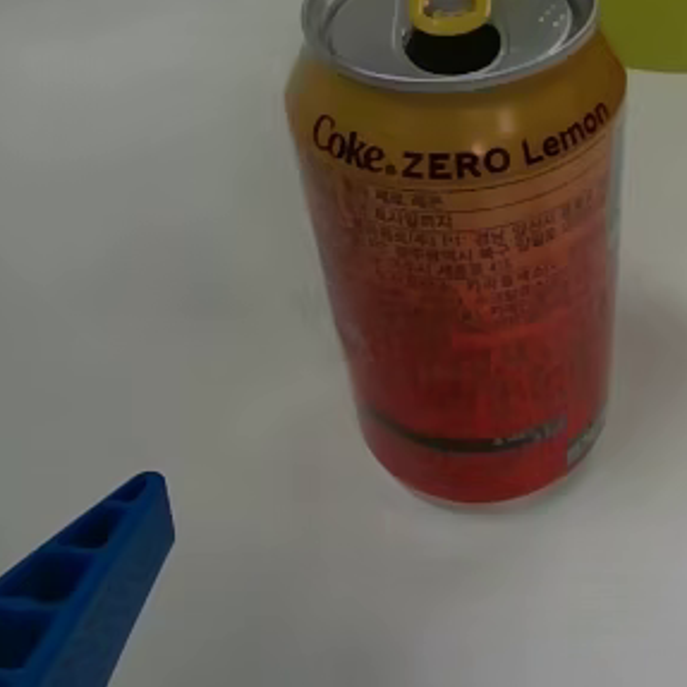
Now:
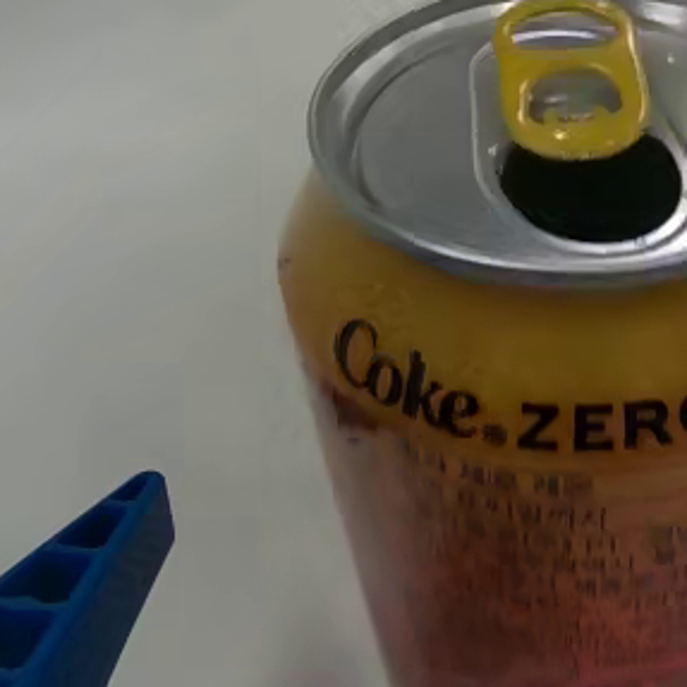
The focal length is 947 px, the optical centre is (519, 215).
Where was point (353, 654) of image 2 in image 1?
[329, 401]
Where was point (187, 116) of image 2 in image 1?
[218, 39]
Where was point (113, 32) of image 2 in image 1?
out of view
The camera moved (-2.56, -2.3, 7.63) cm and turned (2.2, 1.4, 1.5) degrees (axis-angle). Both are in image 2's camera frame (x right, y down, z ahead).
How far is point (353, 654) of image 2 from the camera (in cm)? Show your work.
Same point in image 1: (329, 401)
Lens distortion: small
With the camera's turn undone = (329, 401) rotated by (-2.2, -1.4, -1.5) degrees = (309, 445)
Shift in y = 445 - 654 = -209 px
Pixels from centre = 445 - 215 = 230 px
Depth = (focal length · move down - pixels from centre · move ahead) / shift = (947 · (-2.3) - 230 · 7.63) / (-209) = (-2178.1 - 1754.9) / (-209) = -3933 / (-209) = 18.8 cm
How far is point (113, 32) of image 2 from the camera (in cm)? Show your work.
Same point in image 1: out of view, so can't triangulate
Estimated depth ≈ 39.7 cm
